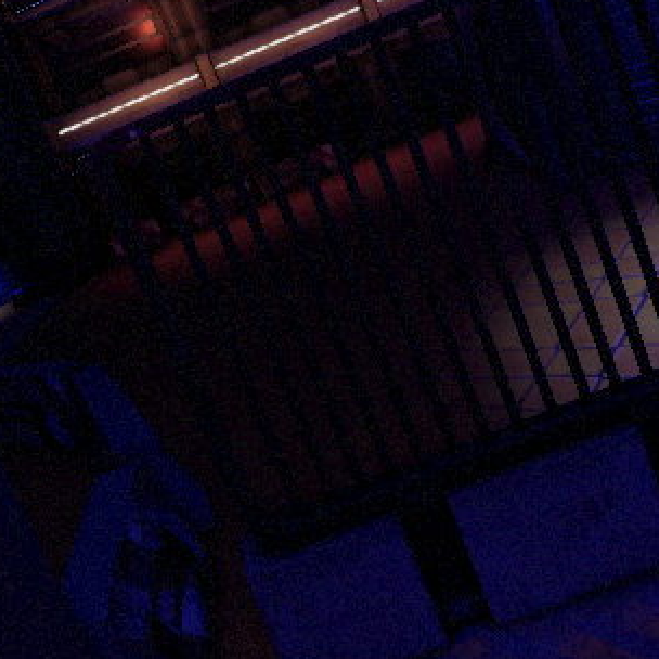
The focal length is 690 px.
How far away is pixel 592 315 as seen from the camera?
2991 millimetres

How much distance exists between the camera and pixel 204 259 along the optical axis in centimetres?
1514

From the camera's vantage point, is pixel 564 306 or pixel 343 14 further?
pixel 343 14

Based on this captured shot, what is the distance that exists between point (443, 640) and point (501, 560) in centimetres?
41

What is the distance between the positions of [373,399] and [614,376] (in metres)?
3.34

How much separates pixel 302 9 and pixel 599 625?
2011 cm

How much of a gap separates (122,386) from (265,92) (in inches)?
530

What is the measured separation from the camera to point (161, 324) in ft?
8.78

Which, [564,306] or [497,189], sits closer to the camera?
[564,306]

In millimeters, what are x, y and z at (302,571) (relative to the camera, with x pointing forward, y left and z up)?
(2992, 143, -929)

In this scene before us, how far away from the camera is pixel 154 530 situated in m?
4.34

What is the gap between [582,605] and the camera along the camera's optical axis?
321 centimetres

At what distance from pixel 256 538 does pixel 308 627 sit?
0.40 m

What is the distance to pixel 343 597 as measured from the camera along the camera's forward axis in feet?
10.0

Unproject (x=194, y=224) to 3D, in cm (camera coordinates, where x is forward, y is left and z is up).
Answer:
(1946, 398, 309)

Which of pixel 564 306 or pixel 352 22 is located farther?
pixel 352 22

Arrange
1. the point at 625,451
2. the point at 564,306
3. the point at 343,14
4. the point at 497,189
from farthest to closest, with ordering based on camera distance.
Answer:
the point at 343,14, the point at 497,189, the point at 564,306, the point at 625,451

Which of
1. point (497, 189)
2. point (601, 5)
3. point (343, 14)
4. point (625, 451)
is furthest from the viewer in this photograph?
point (343, 14)

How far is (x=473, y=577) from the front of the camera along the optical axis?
3221mm

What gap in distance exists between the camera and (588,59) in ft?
31.8

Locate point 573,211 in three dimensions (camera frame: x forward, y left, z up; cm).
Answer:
(914, -294, 156)

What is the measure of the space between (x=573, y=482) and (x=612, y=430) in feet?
0.84

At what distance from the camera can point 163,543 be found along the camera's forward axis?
441 cm
